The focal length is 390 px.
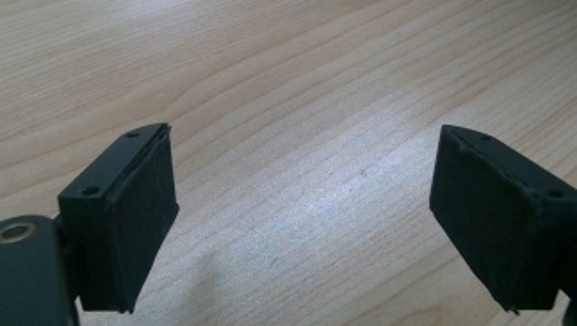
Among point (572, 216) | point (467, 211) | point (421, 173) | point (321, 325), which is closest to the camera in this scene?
point (572, 216)

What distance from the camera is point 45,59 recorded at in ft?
0.572

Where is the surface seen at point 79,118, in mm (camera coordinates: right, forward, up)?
(-88, 160, 19)

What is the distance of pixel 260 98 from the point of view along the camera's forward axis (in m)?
0.171

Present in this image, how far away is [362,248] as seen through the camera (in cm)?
14.1

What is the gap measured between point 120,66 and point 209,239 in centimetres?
9.4

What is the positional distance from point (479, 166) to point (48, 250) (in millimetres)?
88

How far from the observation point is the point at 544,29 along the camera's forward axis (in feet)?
0.672

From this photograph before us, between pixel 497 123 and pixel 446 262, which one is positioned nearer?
pixel 446 262

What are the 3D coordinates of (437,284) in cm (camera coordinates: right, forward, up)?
(5.2, 13.6, -4.2)

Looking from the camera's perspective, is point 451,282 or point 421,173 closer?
point 451,282

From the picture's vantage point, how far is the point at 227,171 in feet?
0.499

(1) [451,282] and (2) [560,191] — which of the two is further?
(1) [451,282]

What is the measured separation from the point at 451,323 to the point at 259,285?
0.065 metres

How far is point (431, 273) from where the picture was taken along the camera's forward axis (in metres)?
0.138

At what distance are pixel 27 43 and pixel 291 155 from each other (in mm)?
138

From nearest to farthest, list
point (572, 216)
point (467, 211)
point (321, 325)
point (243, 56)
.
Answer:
point (572, 216), point (467, 211), point (321, 325), point (243, 56)

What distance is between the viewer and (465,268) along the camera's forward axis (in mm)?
140

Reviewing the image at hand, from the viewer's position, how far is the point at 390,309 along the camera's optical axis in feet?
0.430

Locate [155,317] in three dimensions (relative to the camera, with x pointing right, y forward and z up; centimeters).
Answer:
(-4.3, 12.5, -5.0)

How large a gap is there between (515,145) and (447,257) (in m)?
0.063

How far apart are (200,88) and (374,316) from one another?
0.381 ft

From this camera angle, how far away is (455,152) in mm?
98
